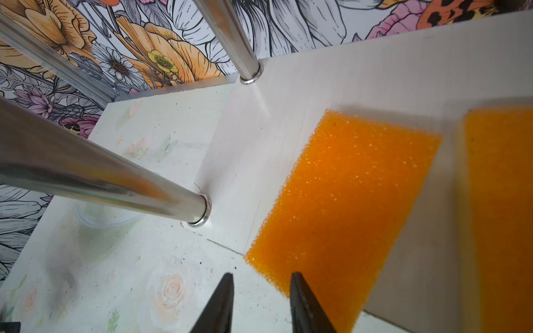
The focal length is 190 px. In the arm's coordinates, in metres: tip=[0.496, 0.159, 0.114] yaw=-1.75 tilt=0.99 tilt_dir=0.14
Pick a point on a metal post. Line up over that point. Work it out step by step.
Metal post: pixel (228, 37)
Where the gripper would land: (288, 278)
Offset right in the picture: about -0.032 m
Offset up in the picture: about 0.192 m
Picture right, in the arm's axes = (cos(yaw), sin(yaw)) = (cos(-1.75), sin(-1.75)) = (-0.178, -0.984)
Picture up, in the arm's axes = (-sin(yaw), cos(yaw)) = (0.984, -0.178)
Move = offset right * picture right + offset up * picture up = -0.032 * (-0.178, -0.984) + 0.192 * (0.984, -0.178) = (0.195, -0.003) m
New position = tip + move = (0.496, 0.159) + (0.195, -0.003) = (0.691, 0.156) m
Distance to move = sqrt(0.195^2 + (-0.003)^2) = 0.195 m
Lined up before moving (within 0.02 m)? 0.195 >= 0.02, so no
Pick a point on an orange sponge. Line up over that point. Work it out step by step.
Orange sponge: pixel (334, 222)
Where the gripper would land: (288, 278)
Offset right in the picture: about 0.035 m
Offset up in the picture: about 0.029 m
Picture right, in the arm's axes = (cos(yaw), sin(yaw)) = (cos(-1.75), sin(-1.75)) = (-0.178, -0.984)
Picture up, in the arm's axes = (-sin(yaw), cos(yaw)) = (0.984, -0.178)
Move = offset right * picture right + offset up * picture up = 0.035 * (-0.178, -0.984) + 0.029 * (0.984, -0.178) = (0.022, -0.040) m
New position = tip + move = (0.496, 0.159) + (0.022, -0.040) = (0.518, 0.119) m
Distance to move = sqrt(0.022^2 + (-0.040)^2) = 0.046 m
Lined up before moving (within 0.02 m)? 0.046 >= 0.02, so no
